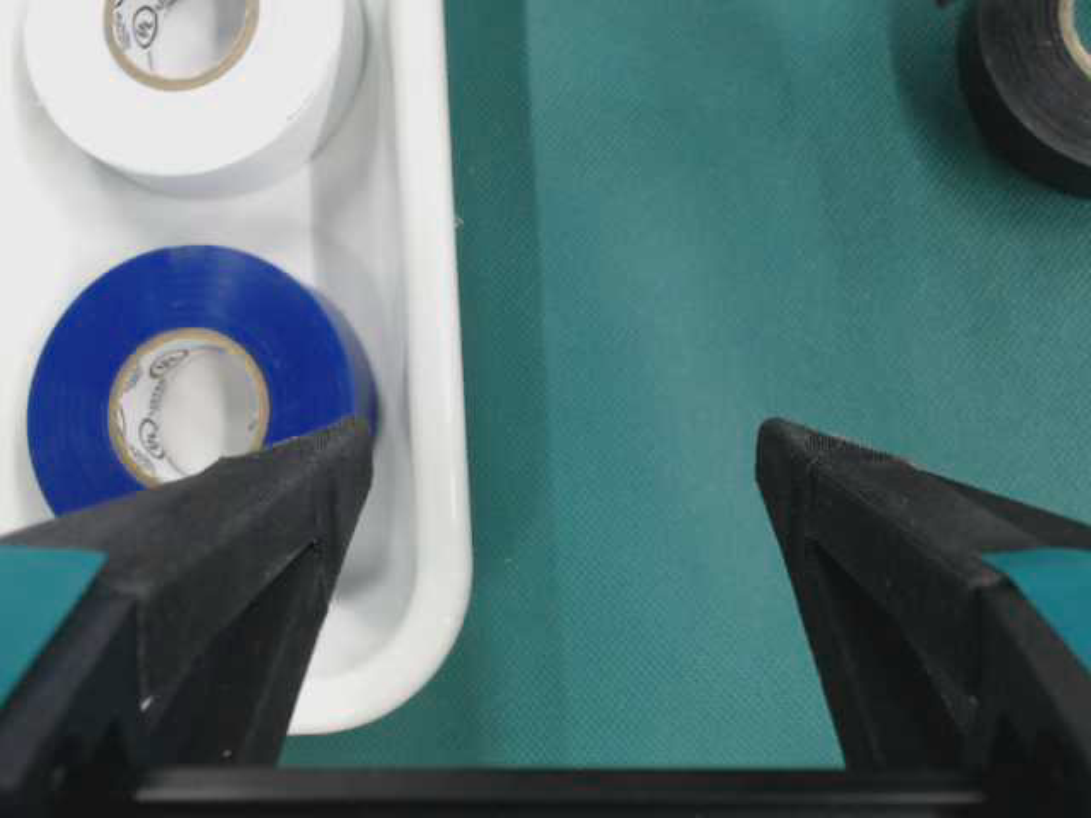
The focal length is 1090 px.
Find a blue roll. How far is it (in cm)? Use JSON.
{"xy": [176, 299], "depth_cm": 24.2}
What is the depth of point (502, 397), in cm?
25.0
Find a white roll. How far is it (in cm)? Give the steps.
Position in the image: (198, 106)
Endpoints: (40, 97), (352, 97)
Span in the image = 352 - 40 = 312 px
Real span ≈ 7.1 cm
Depth = focal length * real span / span in the image = 1090 * 7.1 / 312 = 24.8 cm
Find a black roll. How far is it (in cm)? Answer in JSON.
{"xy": [1025, 58], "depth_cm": 22.6}
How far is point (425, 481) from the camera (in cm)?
21.0
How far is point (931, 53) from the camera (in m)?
0.246
